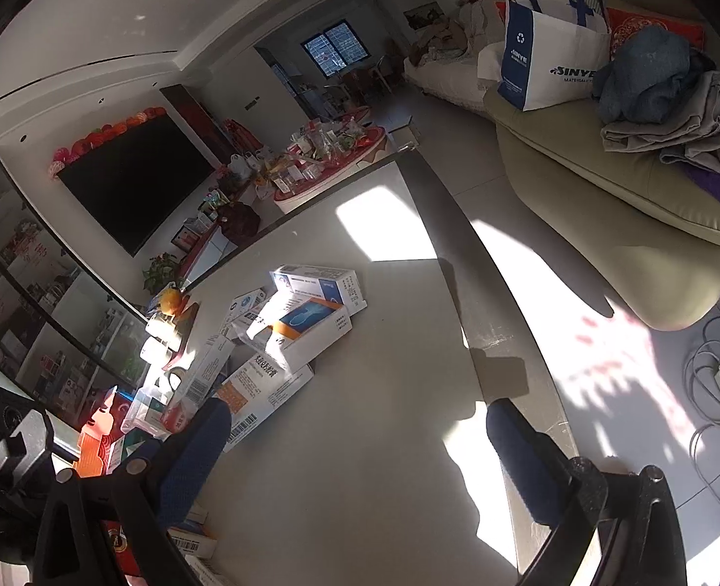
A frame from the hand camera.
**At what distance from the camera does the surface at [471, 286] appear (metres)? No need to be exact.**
0.25

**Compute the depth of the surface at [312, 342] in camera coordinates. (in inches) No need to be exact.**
11

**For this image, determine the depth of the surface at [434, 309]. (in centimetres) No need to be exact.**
26

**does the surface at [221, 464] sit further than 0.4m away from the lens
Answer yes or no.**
No.

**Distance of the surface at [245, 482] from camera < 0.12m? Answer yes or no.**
No.

